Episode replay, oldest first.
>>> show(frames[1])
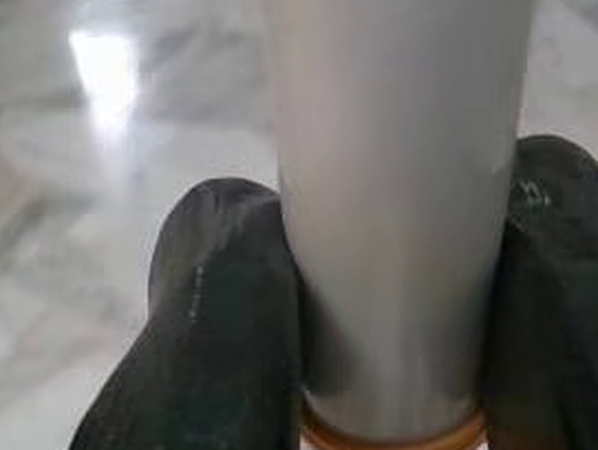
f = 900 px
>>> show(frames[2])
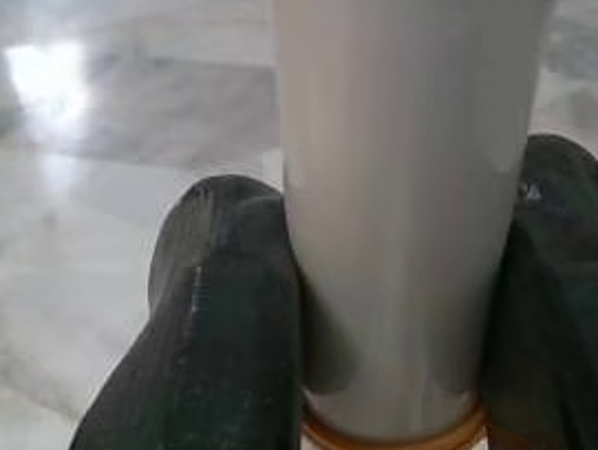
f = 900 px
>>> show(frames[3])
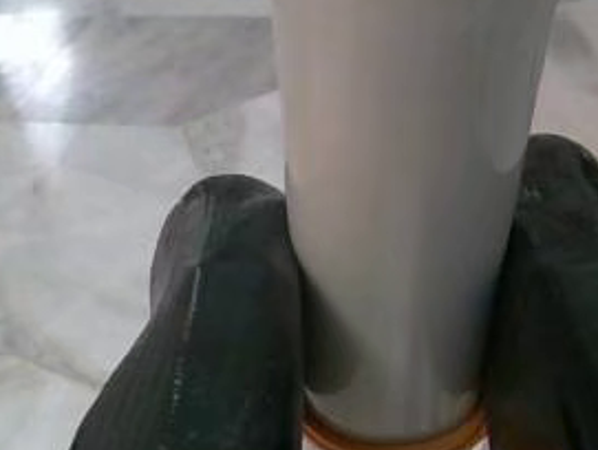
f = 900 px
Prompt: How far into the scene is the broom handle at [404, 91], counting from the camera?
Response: 6.5 cm

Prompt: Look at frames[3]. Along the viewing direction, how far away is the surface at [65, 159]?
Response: 132.0 cm

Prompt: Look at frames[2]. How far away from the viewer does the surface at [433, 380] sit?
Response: 8.9 cm

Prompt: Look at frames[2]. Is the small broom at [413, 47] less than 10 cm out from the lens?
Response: yep

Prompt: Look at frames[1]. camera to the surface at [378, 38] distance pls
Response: 6.3 cm

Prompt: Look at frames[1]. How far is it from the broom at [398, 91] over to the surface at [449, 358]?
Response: 3.2 cm

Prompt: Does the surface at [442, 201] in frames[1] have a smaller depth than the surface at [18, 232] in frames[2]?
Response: yep

